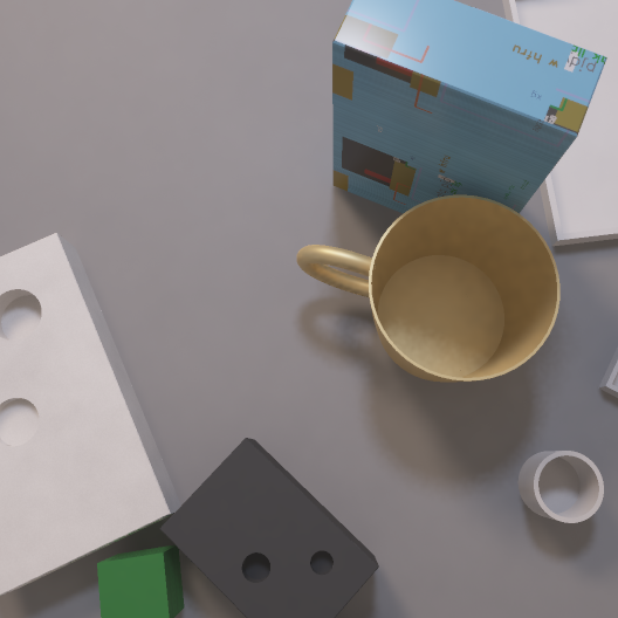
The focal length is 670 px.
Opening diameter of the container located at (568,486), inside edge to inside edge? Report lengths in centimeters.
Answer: about 3.2 cm
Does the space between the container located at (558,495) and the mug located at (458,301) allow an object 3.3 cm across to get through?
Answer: yep
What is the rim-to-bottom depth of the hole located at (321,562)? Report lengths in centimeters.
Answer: about 0.7 cm
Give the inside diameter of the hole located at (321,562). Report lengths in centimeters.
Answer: about 1.2 cm
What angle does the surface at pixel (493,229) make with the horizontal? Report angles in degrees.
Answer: about 84 degrees
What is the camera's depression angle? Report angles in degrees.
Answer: about 77 degrees
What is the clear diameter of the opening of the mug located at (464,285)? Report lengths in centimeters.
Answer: about 9.1 cm
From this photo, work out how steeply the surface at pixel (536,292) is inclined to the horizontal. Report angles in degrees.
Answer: about 84 degrees
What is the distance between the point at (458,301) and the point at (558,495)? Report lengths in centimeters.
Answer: about 12.5 cm
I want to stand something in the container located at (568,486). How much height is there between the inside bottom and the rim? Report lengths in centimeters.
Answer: about 2.8 cm
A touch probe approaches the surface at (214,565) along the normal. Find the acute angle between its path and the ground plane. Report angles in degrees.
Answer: about 90 degrees
